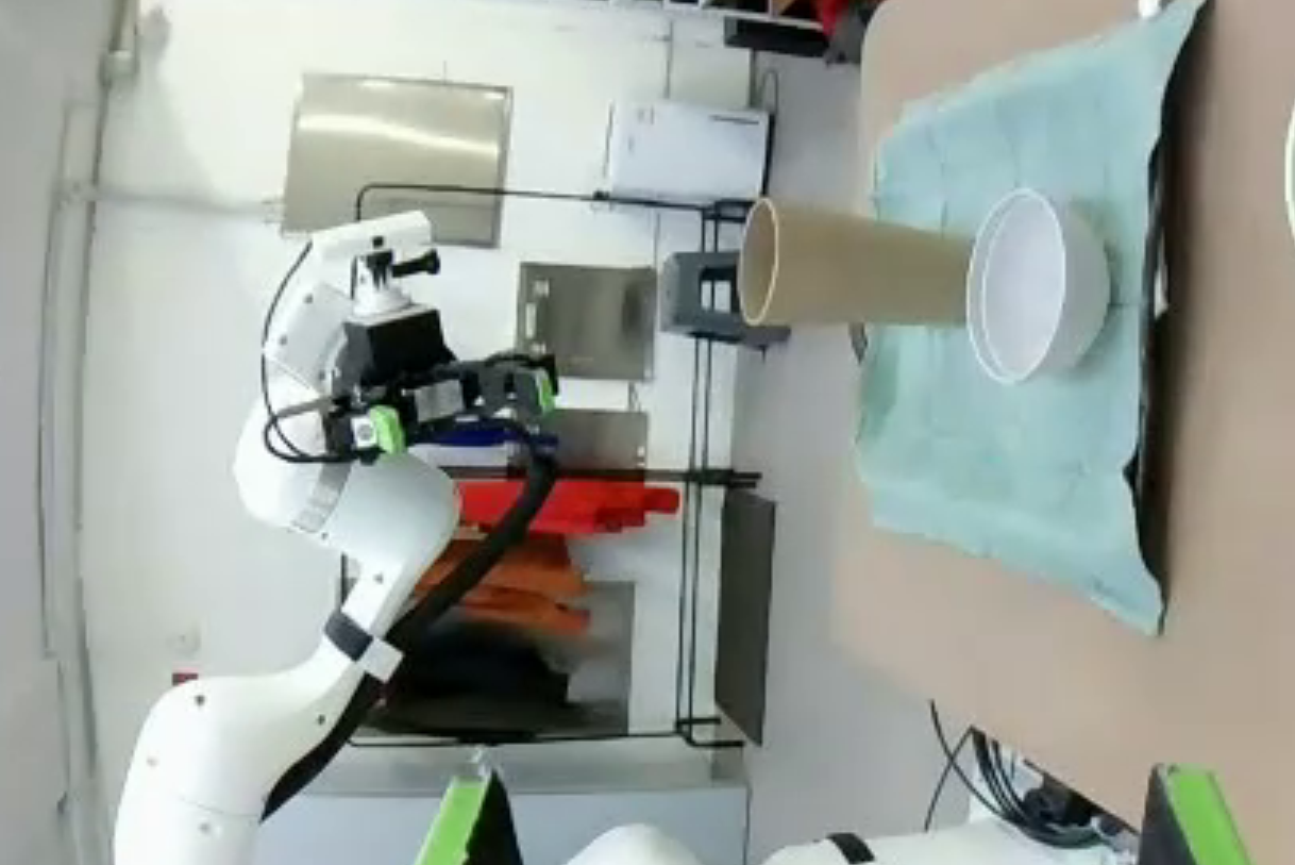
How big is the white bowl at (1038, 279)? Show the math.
Actual size ≈ 10.7 cm
Opposite edges: (1039, 193), (1039, 371)
Size in the image = 371 − 193 = 178 px
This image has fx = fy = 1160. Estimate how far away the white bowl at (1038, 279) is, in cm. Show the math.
Depth = focal length × actual size / size in the image = 1160 × 10.7 / 178 = 69.7 cm
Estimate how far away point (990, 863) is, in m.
0.90
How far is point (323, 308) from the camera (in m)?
0.70
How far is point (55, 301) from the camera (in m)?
3.21
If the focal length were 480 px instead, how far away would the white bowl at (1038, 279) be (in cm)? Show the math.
Depth = focal length × actual size / size in the image = 480 × 10.7 / 178 = 28.9 cm
